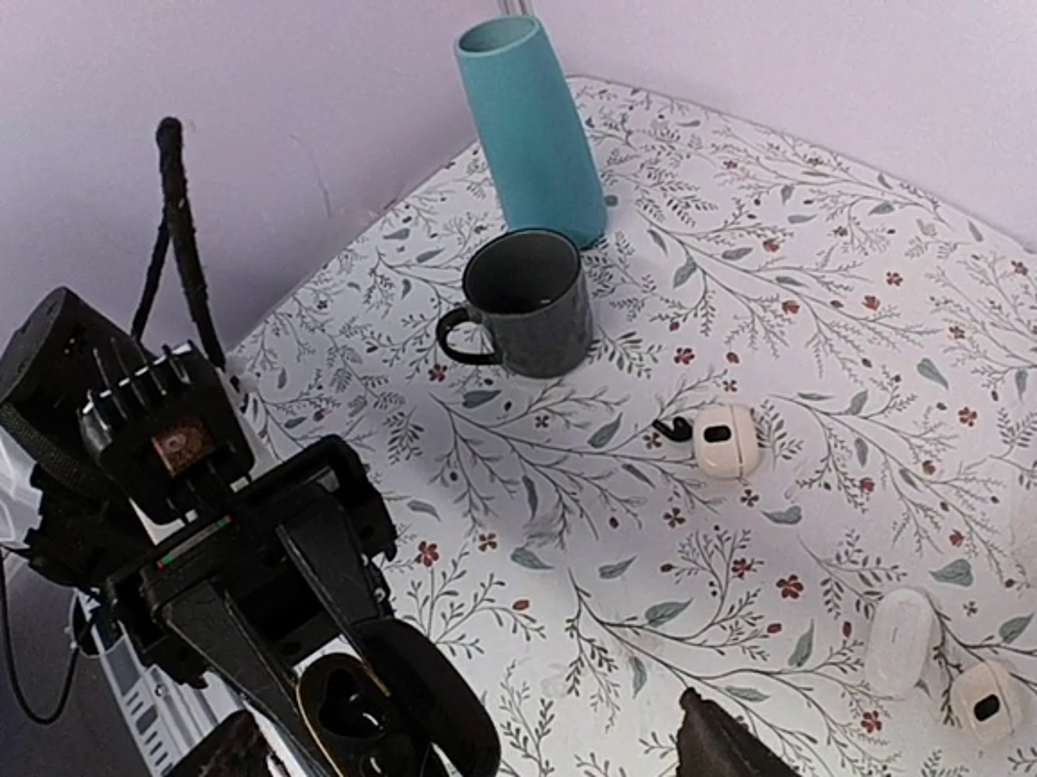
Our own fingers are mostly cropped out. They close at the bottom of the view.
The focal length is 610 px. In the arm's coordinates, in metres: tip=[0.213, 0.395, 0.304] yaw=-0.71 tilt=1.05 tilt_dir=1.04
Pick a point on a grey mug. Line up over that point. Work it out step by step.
Grey mug: pixel (523, 283)
Spot straight below the gripper: (624, 764)
Offset right in the picture ≈ -0.024 m
Offset up in the picture ≈ 0.354 m
Picture right, in the arm's axes = (cos(yaw), sin(yaw)) = (cos(-0.71), sin(-0.71)) = (0.758, -0.652)
Picture up, in the arm's axes = (-sin(yaw), cos(yaw)) = (0.652, 0.758)
Move = offset right × picture right + offset up × picture up = -0.024 × (0.758, -0.652) + 0.354 × (0.652, 0.758) = (0.213, 0.284) m
New position = tip + move = (0.213, 0.395) + (0.213, 0.284) = (0.426, 0.679) m
Length of the move = √(0.213² + 0.284²) = 0.355 m
Lined up before the move (within 0.02 m)? 0.355 ≥ 0.02, so no
